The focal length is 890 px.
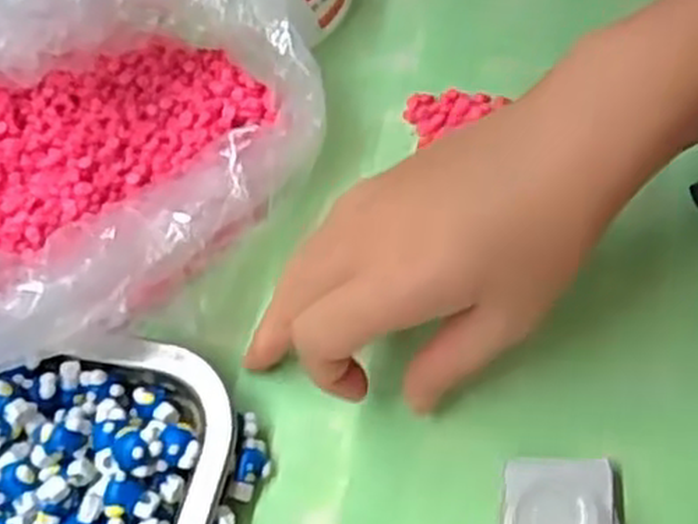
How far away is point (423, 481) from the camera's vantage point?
336mm

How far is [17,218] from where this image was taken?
0.388m

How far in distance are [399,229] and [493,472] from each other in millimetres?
104

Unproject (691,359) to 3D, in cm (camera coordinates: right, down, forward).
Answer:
(13.4, 3.9, 33.6)

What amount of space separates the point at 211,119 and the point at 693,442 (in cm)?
24.2

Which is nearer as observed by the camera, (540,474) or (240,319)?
(540,474)

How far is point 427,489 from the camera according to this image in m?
0.335

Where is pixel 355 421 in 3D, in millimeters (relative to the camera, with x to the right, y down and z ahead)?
(3, 62, 350)

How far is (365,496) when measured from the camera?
1.112 feet

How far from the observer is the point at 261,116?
1.333ft

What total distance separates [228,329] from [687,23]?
0.213 metres

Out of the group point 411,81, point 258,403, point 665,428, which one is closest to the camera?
point 665,428

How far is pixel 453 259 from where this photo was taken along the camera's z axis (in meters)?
0.286

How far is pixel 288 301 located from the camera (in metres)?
0.334

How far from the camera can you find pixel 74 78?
0.414m

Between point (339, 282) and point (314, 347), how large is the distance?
23 millimetres

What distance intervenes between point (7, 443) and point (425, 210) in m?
0.182

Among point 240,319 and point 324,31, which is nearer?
point 240,319

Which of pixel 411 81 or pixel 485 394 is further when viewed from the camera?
pixel 411 81

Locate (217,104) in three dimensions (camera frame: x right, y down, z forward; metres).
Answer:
(-0.058, -0.070, 0.406)

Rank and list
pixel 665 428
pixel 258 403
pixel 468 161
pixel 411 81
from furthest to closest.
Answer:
pixel 411 81 > pixel 258 403 > pixel 665 428 > pixel 468 161

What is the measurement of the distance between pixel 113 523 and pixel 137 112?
177 millimetres

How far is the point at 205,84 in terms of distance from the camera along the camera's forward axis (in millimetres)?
413
